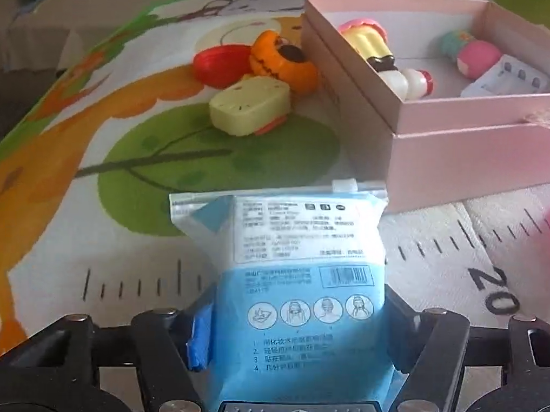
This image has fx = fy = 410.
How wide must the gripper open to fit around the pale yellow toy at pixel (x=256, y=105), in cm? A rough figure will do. 6 cm.
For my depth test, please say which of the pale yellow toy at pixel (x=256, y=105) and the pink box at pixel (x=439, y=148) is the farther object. The pale yellow toy.
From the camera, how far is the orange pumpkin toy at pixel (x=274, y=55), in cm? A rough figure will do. 28 cm.
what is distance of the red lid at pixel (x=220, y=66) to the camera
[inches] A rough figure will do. 13 in.
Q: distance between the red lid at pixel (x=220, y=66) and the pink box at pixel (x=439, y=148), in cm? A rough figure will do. 22 cm.
